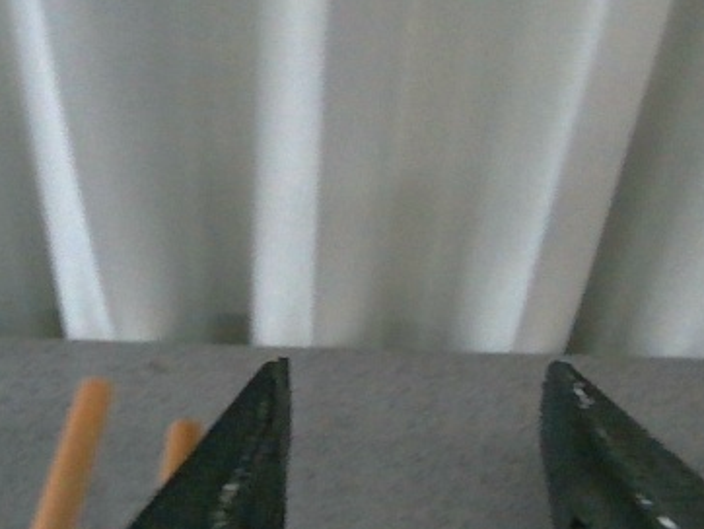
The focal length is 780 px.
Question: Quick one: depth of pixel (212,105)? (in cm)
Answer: 49.8 centimeters from the camera.

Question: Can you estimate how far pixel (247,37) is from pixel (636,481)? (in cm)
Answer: That's roughly 42.3 centimeters.

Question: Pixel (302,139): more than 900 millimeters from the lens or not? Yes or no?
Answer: No.

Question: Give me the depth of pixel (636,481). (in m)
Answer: 0.077 meters, roughly.

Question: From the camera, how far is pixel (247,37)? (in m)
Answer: Pixel (247,37) sits about 0.460 meters away.

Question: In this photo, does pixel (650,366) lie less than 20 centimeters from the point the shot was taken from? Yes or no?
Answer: No.

